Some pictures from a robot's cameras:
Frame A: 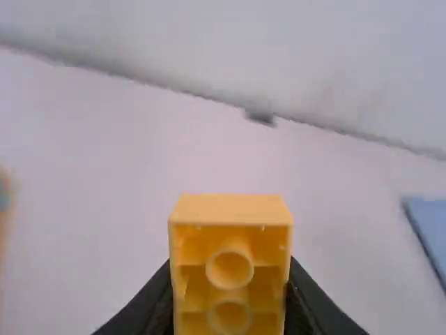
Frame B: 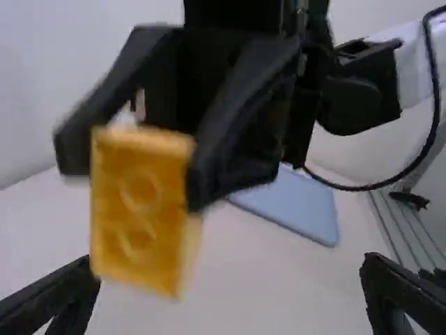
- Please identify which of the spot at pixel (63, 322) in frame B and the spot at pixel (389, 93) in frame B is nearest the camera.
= spot at pixel (63, 322) in frame B
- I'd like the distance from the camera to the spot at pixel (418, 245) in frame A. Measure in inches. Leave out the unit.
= 22.4
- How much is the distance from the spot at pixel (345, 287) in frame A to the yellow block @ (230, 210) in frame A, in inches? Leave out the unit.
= 16.8
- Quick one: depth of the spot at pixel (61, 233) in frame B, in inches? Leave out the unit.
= 14.5
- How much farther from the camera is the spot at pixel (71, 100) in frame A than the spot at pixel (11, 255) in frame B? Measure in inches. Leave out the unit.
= 1.9
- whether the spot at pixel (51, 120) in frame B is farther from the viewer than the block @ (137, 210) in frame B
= Yes.
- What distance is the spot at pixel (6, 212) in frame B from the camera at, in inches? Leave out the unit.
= 14.6
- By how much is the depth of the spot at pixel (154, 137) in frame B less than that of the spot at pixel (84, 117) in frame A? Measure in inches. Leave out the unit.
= 11.6
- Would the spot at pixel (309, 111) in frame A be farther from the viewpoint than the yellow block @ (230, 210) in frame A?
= Yes.
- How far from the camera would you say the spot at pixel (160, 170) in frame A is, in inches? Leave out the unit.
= 15.0
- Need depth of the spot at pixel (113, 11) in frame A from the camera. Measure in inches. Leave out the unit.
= 14.3
